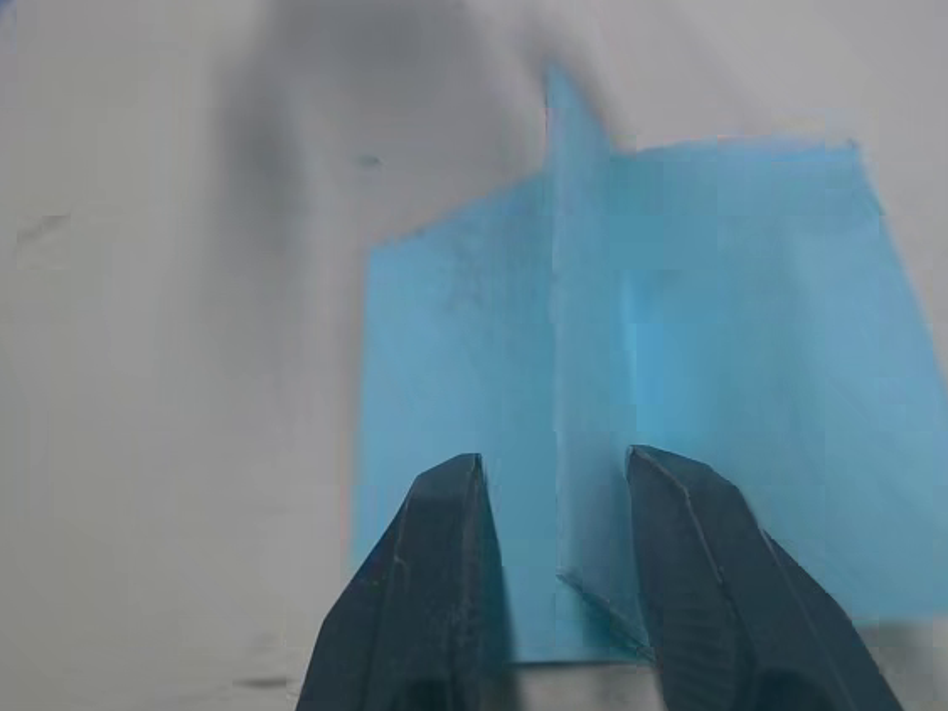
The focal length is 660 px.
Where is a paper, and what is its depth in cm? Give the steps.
Location: (701, 302)
Edges: (363, 396), (922, 320)
Size in the image = √((922 - 363)² + (396 - 320)²) = 564 px
True size ≈ 9.6 cm
Depth = focal length × true size / size in the image = 660 × 9.6 / 564 = 11.2 cm
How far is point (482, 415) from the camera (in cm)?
10.6
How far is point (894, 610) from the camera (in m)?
0.083
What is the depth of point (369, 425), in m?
0.116
